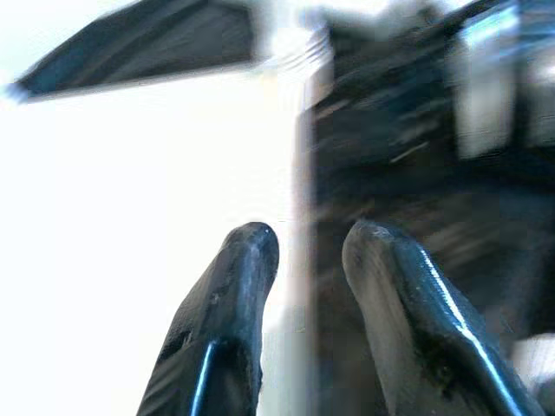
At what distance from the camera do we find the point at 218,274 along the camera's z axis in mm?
72

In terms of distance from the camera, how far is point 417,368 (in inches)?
2.44

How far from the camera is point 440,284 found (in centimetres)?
6.5

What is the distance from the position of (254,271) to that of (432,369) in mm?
37

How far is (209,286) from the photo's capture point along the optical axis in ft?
0.23

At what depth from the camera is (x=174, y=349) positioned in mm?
61

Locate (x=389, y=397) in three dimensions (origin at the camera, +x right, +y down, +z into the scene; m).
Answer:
(0.022, 0.039, 0.072)

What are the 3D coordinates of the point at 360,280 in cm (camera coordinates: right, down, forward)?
(2.1, 2.0, 9.3)

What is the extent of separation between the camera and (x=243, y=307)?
0.07 m

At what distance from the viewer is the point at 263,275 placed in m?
0.08

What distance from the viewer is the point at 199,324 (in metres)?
0.06

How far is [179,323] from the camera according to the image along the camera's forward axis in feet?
0.21

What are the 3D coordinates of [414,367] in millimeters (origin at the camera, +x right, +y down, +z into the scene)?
(24, 29, 63)
